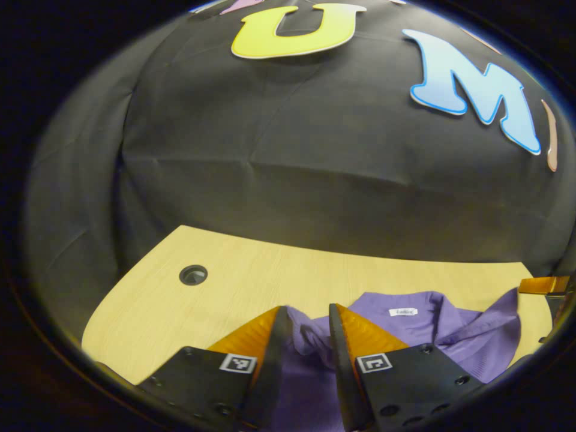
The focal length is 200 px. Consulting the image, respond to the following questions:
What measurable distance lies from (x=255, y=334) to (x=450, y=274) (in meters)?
0.466

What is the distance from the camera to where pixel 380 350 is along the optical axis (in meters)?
0.067

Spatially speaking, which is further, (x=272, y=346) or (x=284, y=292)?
(x=284, y=292)

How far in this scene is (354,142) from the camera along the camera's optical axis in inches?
12.35

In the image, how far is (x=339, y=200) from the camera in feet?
1.214

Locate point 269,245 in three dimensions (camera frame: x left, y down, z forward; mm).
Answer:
(43, 75, 426)

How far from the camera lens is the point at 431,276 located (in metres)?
0.319

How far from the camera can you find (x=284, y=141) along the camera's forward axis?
0.355 meters

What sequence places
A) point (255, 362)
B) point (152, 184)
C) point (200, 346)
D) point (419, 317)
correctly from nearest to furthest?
point (255, 362), point (200, 346), point (419, 317), point (152, 184)

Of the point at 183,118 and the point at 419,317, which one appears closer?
the point at 419,317

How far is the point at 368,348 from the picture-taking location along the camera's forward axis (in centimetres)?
7.1

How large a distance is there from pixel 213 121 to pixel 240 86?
0.111 meters

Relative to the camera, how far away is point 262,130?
14.10 inches

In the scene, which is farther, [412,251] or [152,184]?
[152,184]

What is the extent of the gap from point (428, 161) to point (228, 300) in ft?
1.490

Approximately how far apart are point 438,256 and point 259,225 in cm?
45.6

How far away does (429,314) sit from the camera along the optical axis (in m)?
0.225

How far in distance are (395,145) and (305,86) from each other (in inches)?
8.67

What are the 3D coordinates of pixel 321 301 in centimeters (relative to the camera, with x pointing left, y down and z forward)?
(-5.3, 16.1, 28.6)

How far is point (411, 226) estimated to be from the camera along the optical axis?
34.5 centimetres

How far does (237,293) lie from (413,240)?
1.246ft

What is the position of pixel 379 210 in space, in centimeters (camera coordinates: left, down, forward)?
(-18.2, -1.4, 35.3)

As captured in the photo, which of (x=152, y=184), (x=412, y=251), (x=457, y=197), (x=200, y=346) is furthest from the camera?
(x=152, y=184)
